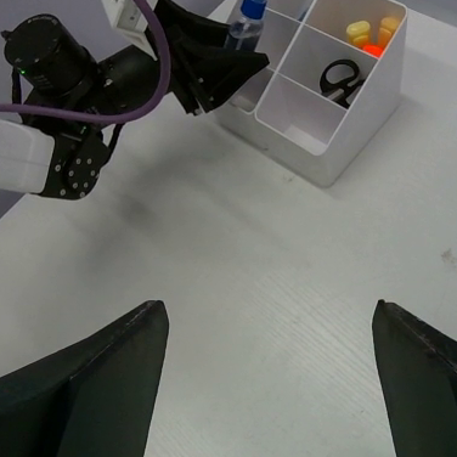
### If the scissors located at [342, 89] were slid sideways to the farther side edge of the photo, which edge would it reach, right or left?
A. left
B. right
A. left

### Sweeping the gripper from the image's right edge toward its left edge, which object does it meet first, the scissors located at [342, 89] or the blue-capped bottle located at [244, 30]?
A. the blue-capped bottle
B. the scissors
B. the scissors

